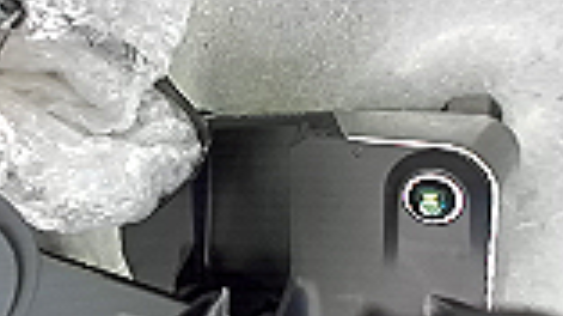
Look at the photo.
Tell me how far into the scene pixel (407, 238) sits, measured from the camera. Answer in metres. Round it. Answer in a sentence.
It's roughly 0.35 m from the lens.
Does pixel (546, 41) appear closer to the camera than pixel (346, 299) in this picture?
Nope
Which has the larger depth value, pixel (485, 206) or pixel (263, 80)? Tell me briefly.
Pixel (263, 80), by depth.
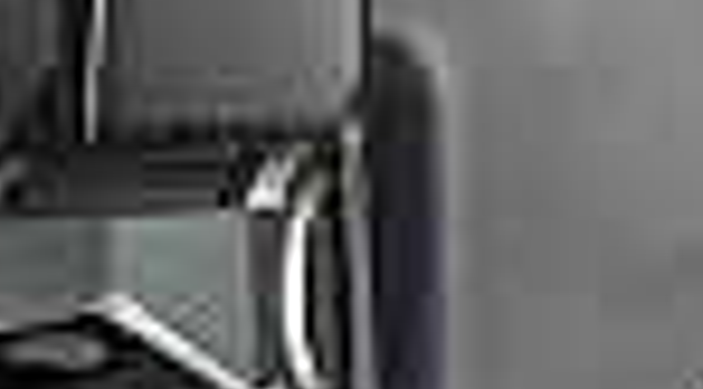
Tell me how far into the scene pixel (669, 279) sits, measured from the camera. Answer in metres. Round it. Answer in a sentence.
It's roughly 0.36 m from the lens.
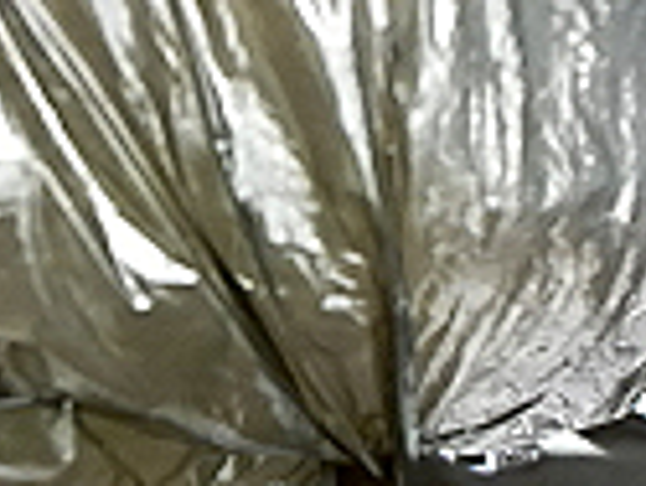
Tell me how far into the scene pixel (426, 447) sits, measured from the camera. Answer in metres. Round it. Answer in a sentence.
It's roughly 0.13 m from the lens.
